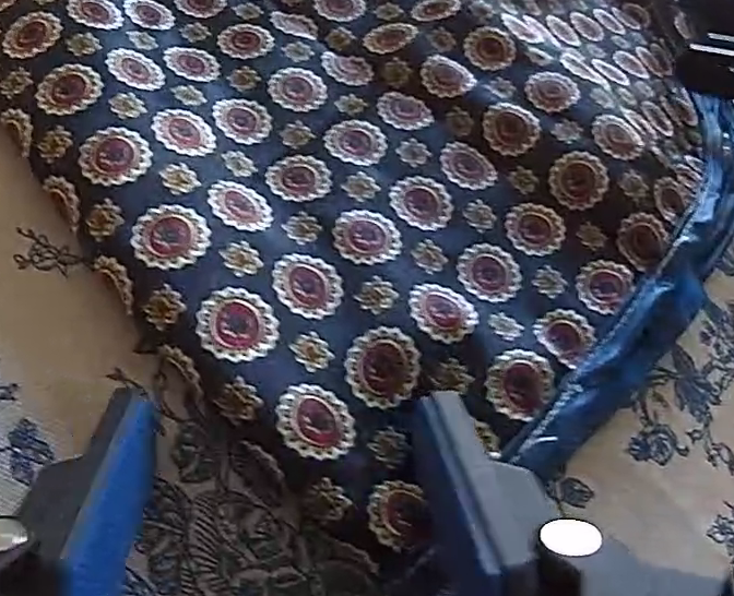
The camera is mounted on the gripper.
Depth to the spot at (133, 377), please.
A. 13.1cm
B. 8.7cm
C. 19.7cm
A
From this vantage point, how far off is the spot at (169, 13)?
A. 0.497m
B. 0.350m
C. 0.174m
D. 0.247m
C
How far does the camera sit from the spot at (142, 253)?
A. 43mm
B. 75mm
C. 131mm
C
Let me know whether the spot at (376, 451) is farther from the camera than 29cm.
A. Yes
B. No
B
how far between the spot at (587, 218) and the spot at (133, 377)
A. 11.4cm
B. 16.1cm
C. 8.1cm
A
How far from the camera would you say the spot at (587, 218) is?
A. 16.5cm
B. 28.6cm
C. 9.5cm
A
